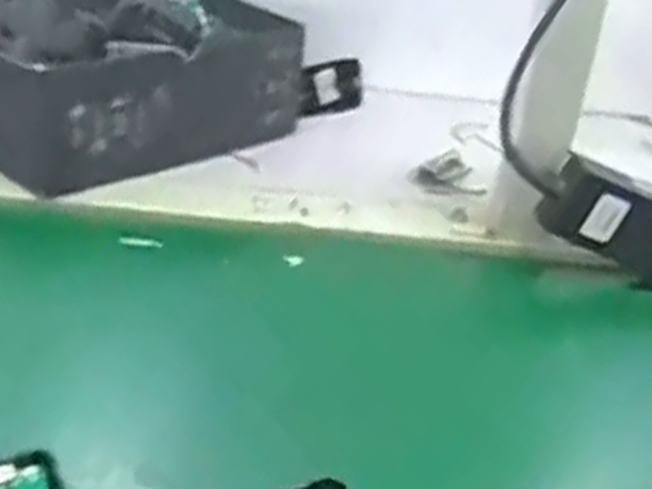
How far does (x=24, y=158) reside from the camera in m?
0.73

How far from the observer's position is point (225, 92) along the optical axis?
78.9 centimetres

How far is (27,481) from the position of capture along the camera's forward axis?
1.484 ft

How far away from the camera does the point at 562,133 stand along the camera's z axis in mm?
710

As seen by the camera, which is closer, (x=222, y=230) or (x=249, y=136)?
(x=222, y=230)

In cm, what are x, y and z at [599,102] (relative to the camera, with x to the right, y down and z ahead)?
(27.1, -14.1, 108.4)

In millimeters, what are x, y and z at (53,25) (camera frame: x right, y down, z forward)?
(-202, -162, 791)

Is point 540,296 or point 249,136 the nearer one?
point 540,296

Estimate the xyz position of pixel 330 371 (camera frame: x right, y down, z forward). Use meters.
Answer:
(0.003, 0.085, 0.733)

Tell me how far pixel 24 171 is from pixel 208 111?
139 millimetres

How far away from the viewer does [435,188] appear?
814 mm

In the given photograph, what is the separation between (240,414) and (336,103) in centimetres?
33.9

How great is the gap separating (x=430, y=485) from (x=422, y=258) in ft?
0.54

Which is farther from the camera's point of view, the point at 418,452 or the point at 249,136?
the point at 249,136

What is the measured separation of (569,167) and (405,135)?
372 mm

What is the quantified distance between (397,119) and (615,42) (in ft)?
0.70

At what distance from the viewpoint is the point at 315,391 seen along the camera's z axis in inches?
28.95

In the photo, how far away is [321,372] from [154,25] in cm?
30.8

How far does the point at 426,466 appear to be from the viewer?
0.74m

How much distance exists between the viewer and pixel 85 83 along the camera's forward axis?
714 millimetres

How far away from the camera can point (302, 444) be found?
0.75 metres
